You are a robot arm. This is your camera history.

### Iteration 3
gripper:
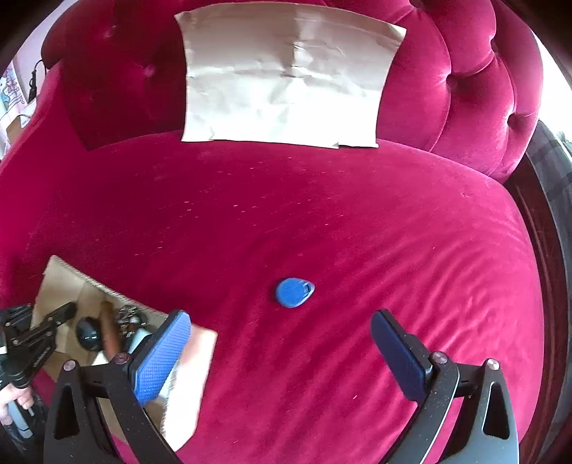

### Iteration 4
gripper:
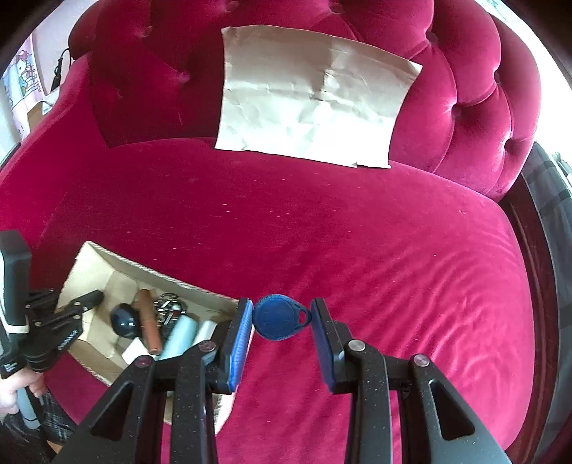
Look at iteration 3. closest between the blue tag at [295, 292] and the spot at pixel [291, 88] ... blue tag at [295, 292]
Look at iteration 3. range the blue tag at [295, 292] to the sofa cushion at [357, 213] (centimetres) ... 11.7
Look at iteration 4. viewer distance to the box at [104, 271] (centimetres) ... 21.1
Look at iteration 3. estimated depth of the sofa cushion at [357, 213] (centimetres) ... 23.8
